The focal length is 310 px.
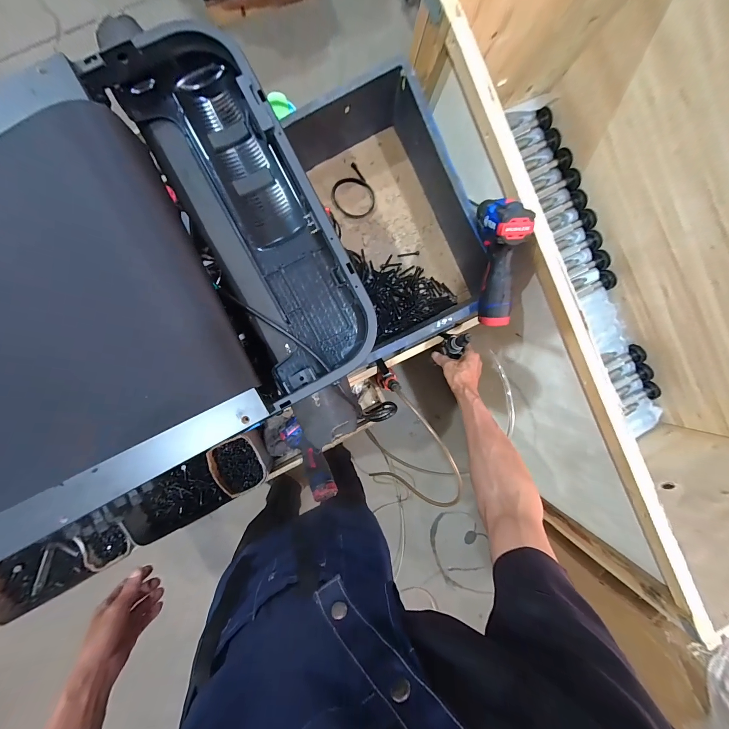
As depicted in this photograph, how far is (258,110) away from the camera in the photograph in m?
0.392

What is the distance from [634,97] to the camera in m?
0.809

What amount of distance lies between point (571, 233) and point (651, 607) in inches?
41.45

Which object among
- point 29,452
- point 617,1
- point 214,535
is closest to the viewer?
point 29,452

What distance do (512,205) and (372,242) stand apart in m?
0.340

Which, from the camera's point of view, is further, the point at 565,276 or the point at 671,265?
the point at 671,265

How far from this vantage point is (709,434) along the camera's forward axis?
1040 mm

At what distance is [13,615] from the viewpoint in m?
0.663

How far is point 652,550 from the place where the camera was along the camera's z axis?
0.621 meters

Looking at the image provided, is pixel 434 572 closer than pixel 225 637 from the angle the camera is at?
No

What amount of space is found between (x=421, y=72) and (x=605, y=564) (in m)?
1.211

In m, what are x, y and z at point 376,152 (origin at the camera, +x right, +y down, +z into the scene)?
(0.027, -0.491, 0.718)

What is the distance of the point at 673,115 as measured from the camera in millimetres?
763

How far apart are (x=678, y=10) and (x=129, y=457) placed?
1345mm

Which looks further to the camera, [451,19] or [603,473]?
[603,473]

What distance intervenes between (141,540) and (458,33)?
1124 mm

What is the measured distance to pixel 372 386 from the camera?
2.610ft

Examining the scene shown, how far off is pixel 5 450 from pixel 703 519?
1.580m

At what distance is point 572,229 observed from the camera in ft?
3.405

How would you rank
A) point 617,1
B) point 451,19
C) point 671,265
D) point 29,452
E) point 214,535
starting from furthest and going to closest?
1. point 214,535
2. point 671,265
3. point 617,1
4. point 29,452
5. point 451,19

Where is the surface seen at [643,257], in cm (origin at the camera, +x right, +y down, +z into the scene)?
(88.4, -33.8, 98.2)

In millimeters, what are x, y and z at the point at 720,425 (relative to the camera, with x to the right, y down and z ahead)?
(1164, 201, 1015)

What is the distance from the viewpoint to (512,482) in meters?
0.409
